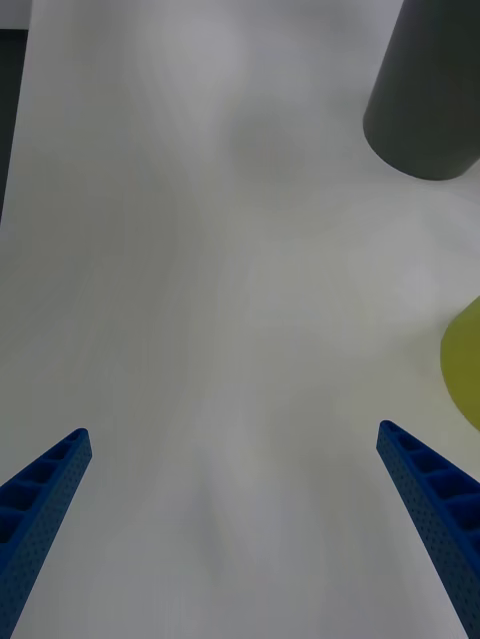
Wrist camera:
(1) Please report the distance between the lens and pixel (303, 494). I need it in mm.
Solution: Somewhere near 328 mm.
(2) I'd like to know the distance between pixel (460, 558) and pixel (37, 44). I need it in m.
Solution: Looks like 0.658 m.
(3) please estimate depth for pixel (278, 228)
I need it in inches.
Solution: It's 17.0 in away.
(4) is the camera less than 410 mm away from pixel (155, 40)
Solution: No
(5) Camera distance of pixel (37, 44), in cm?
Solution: I'd say 49.8 cm.
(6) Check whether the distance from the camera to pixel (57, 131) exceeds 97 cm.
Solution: No
